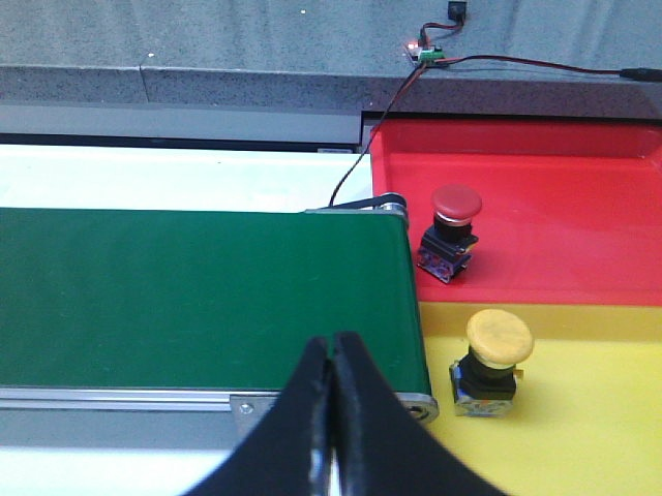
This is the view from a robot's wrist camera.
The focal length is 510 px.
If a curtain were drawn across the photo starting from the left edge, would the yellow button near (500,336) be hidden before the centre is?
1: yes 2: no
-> 2
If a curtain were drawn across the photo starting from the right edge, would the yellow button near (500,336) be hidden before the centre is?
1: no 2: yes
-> 2
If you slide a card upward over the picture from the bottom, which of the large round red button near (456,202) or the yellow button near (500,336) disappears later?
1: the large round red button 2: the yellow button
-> 1
